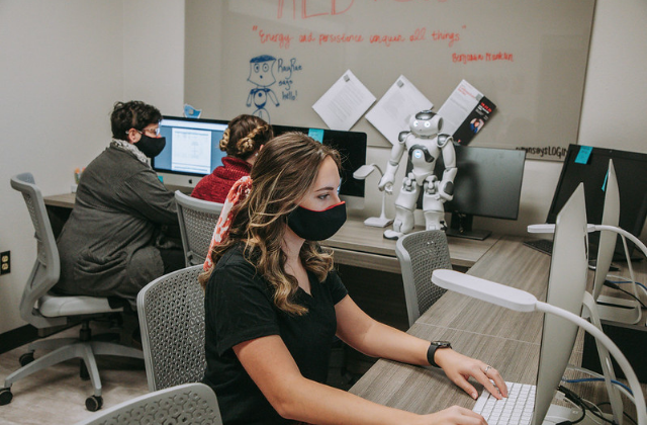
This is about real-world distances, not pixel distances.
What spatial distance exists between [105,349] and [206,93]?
1.51m

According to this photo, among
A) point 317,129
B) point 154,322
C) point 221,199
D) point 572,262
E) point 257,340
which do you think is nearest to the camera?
point 572,262

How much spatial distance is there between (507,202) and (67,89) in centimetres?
240

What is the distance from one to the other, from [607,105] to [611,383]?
5.82 ft

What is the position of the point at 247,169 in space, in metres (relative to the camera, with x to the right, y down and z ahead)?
(-0.33, -0.19, 2.32)

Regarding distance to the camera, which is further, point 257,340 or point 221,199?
point 221,199

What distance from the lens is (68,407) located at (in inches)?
89.8

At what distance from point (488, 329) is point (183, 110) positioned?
2384 mm

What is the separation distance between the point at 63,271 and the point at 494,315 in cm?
183

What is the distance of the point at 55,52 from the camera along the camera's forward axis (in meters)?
2.89

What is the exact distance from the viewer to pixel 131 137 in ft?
8.37

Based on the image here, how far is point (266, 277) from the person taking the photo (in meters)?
1.07

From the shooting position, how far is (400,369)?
116cm

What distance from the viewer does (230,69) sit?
3.08 m

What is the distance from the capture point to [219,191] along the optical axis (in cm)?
229

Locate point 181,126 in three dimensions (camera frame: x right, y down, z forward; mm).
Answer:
(-795, -478, 3010)

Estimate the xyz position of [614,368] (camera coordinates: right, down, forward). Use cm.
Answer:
(62, 33, 115)

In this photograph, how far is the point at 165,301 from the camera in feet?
4.12

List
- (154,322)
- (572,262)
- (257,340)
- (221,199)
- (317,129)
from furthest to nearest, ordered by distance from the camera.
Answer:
(317,129) → (221,199) → (154,322) → (257,340) → (572,262)

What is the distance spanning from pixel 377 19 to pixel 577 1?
902 millimetres

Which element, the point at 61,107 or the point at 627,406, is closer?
the point at 627,406

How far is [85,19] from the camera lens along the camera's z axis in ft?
9.99

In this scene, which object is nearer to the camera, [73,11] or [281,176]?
[281,176]
